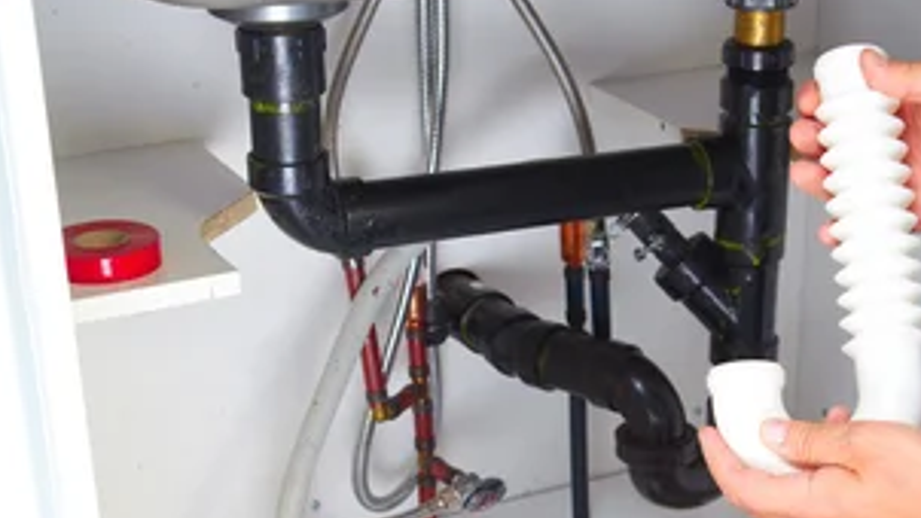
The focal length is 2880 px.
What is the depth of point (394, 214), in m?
1.709
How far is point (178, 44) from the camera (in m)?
1.936
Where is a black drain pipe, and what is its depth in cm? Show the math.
Location: (437, 193)
Opposite edges: (254, 144), (730, 199)
Size in the image = √((730 - 254)² + (199 - 144)²) = 479 px
Physical size ≈ 28.5 cm
Distance from the camera = focal length × physical size / size in the image = 2880 × 28.5 / 479 = 171.4 cm
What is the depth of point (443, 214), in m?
1.725
